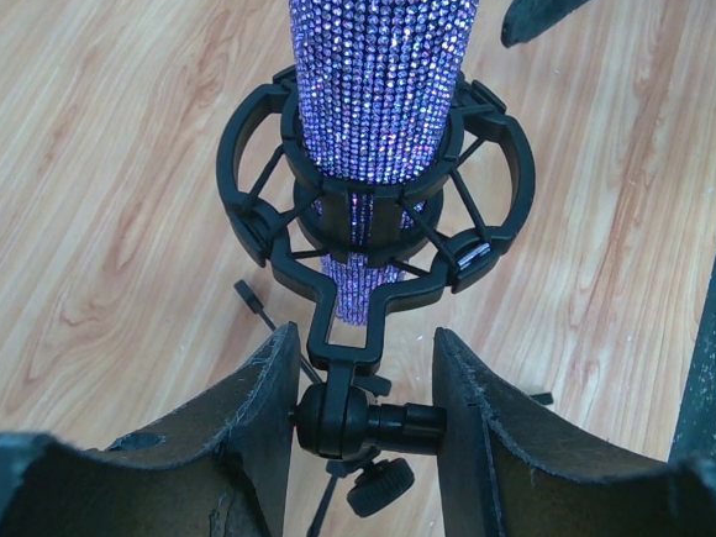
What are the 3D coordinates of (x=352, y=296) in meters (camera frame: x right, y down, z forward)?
(-0.002, 0.010, 0.183)

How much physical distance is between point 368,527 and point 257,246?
0.680 ft

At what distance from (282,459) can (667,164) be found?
357 millimetres

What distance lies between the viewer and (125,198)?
35.9 cm

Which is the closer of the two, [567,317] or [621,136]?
[567,317]

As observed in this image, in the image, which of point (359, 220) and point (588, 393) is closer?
point (359, 220)

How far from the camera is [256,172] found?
1.185 feet

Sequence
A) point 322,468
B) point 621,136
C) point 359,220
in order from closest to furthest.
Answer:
1. point 359,220
2. point 322,468
3. point 621,136

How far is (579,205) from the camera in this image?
1.145 ft

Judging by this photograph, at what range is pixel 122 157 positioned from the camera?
0.368m

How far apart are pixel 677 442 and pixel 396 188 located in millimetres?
278

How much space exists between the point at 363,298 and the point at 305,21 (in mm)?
98

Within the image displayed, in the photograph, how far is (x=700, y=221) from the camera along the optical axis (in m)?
0.344

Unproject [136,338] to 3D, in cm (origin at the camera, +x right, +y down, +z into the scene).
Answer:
(-13.7, 4.4, 33.3)

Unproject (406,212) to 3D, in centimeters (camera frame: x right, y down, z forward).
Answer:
(1.4, -1.6, 15.4)

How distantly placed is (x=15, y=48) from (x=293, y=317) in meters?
0.289

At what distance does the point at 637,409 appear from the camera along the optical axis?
0.313 meters

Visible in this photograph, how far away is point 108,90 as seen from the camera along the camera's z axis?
38.2 centimetres

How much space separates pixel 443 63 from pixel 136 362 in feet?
0.932

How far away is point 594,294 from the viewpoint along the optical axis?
33.3cm

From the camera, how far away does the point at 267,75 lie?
38.2cm

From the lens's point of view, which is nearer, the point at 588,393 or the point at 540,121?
the point at 588,393

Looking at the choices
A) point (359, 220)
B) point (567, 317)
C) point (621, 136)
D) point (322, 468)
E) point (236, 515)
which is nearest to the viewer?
point (236, 515)
